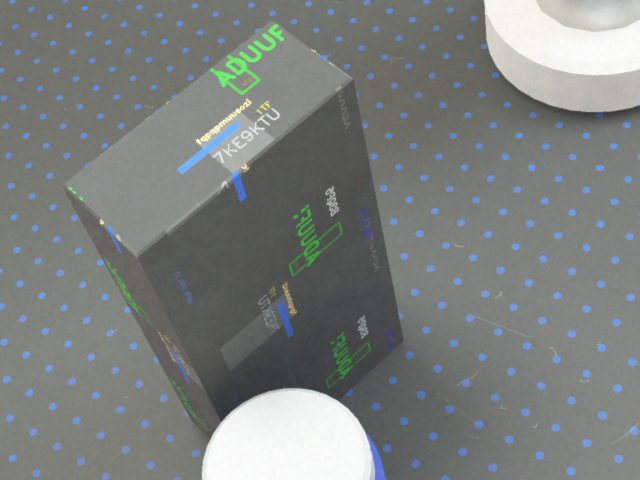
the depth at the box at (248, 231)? 40.3cm
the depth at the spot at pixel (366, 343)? 51.5cm
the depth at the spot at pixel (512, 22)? 58.3cm
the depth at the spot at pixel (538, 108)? 59.7cm
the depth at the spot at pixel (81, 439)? 53.8cm
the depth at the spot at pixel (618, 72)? 56.3cm
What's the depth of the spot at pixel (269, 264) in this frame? 42.4cm
